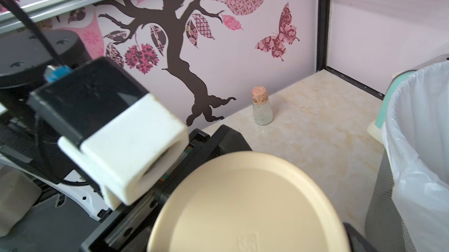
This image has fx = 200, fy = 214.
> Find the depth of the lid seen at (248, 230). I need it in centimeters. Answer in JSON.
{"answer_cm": 7.8}
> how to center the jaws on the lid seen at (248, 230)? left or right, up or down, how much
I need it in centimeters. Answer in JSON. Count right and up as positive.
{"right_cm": -0.1, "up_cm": 1.8}
